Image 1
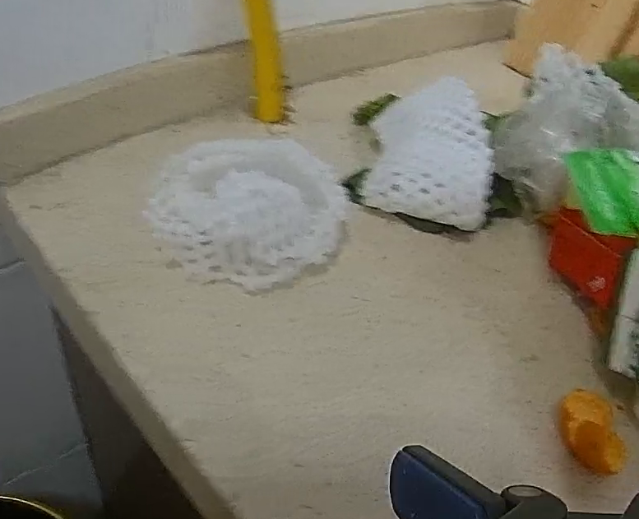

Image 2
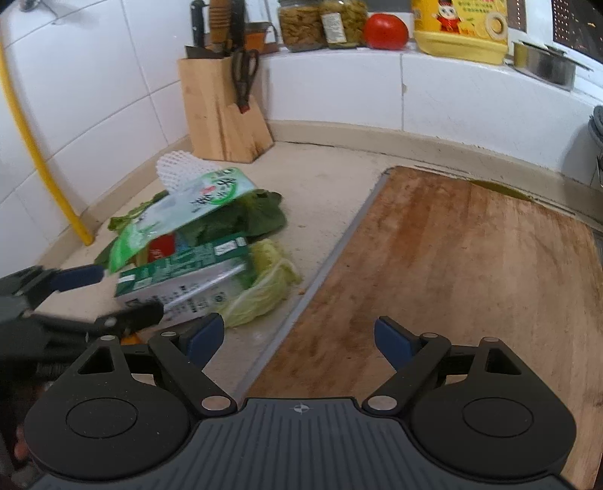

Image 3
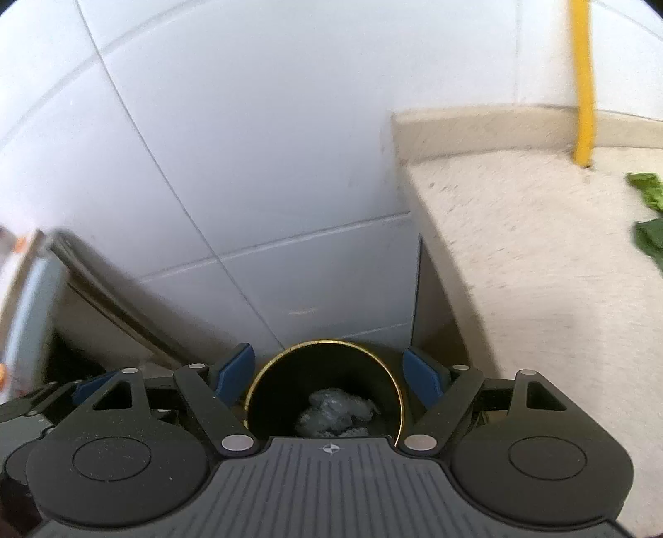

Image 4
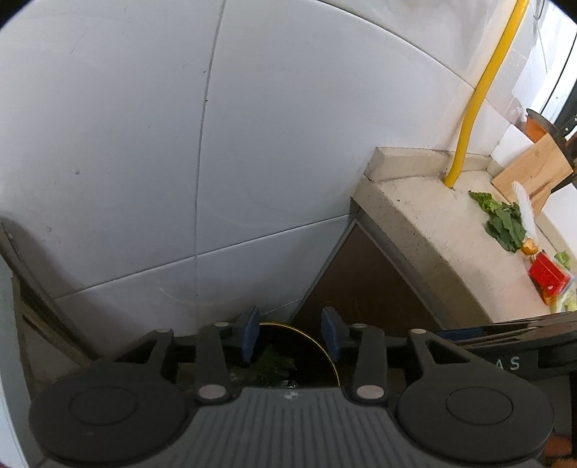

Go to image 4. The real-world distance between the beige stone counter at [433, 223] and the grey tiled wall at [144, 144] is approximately 30 centimetres.
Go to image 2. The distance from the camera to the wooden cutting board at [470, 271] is 21 centimetres.
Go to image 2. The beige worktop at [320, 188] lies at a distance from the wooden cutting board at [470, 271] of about 23 centimetres.
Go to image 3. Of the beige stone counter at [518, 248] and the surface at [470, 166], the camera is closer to the beige stone counter at [518, 248].
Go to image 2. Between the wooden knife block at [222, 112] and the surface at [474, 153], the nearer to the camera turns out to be the surface at [474, 153].
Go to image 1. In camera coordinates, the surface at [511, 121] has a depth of 30 centimetres.
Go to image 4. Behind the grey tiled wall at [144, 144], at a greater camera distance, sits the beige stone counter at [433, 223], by 14 centimetres.
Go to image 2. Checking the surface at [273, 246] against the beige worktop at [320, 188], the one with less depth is the surface at [273, 246].
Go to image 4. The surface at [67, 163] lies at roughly 12 centimetres from the camera.
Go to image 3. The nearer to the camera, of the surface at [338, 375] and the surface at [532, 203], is the surface at [532, 203].
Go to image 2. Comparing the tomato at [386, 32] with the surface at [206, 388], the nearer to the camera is the surface at [206, 388].
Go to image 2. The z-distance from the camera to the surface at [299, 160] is 44 centimetres.
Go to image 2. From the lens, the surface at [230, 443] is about 4 centimetres away.
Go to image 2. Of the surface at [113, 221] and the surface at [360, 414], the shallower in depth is the surface at [360, 414].
